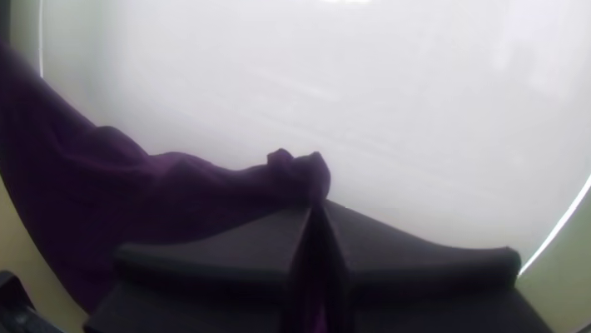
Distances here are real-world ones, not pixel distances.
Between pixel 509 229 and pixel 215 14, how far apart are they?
84.8cm

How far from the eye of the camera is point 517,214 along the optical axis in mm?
534

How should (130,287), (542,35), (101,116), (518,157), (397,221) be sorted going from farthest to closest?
(101,116) → (397,221) → (518,157) → (542,35) → (130,287)

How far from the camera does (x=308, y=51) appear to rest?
0.499 metres

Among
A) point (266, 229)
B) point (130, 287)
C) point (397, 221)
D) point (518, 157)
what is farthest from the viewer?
point (397, 221)

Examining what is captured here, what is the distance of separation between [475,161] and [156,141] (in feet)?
2.553

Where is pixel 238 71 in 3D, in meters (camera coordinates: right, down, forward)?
(-0.119, -0.192, 0.555)

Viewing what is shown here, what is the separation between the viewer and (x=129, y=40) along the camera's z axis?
591 millimetres

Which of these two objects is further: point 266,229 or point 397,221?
point 397,221

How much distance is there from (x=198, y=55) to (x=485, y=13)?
58.4 centimetres

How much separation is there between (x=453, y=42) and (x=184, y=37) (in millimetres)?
549

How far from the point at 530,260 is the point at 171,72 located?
3.562 feet

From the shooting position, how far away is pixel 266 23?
0.493 meters

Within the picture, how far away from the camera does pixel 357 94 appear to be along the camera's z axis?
1.684 feet

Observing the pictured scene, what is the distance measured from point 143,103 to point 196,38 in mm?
248

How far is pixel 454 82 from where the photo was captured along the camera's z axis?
44.8 centimetres

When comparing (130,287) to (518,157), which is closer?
(130,287)

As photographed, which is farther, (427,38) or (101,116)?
(101,116)

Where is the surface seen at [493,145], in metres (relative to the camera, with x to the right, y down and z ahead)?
(0.399, -0.033, 0.479)

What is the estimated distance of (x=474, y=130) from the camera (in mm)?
478

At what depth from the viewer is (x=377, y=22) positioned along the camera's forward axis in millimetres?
440

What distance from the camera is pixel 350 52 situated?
478mm

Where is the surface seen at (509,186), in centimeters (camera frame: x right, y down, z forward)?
(47.2, 5.9, 50.9)
